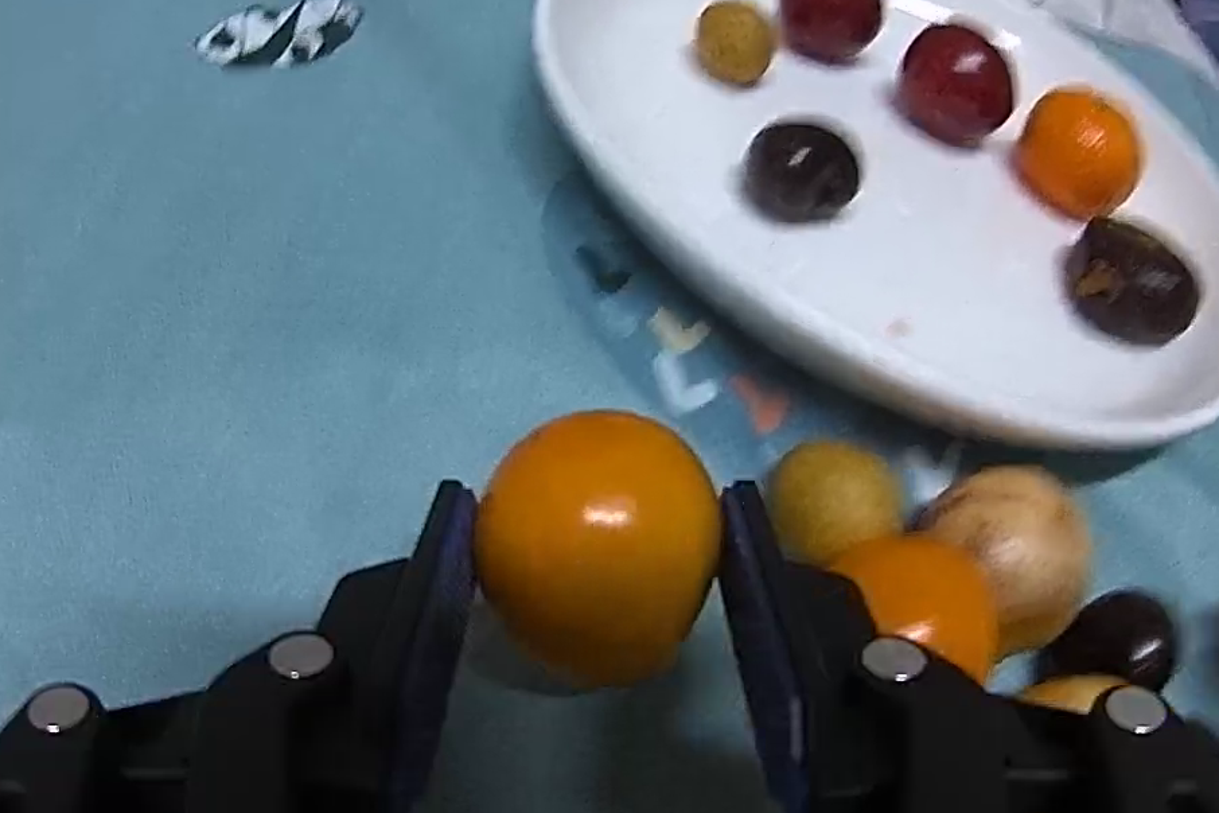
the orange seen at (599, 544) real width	3.3 centimetres
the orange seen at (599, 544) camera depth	9.9 centimetres
